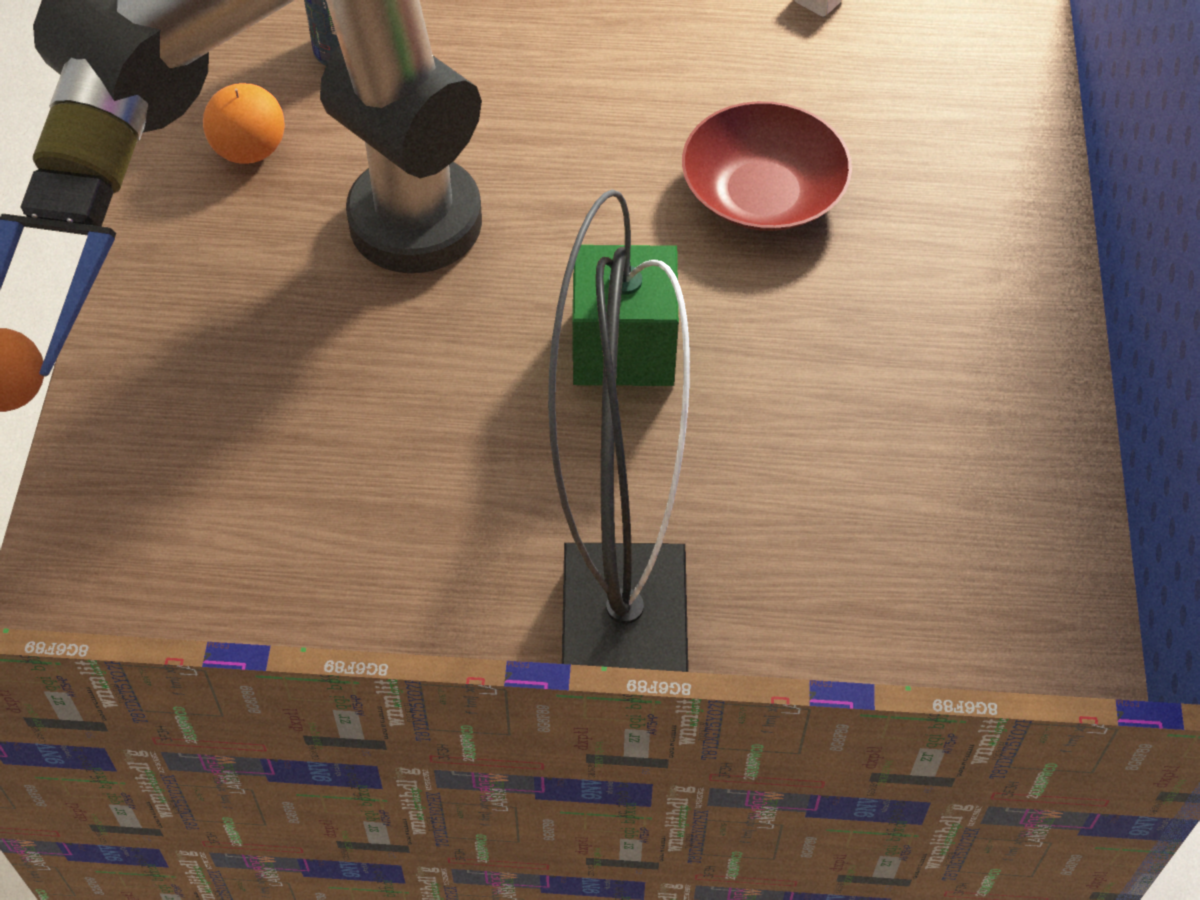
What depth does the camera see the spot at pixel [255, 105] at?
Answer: The spot at pixel [255, 105] sits about 1.72 m away.
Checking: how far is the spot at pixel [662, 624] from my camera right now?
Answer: Somewhere near 1.43 m.
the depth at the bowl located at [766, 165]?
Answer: Somewhere near 1.76 m.
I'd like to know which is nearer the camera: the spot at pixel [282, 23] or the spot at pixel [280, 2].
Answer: The spot at pixel [280, 2] sits closer.
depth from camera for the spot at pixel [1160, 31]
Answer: Depth: 1.53 m.
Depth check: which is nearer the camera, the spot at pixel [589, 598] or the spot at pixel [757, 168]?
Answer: It's the spot at pixel [589, 598].
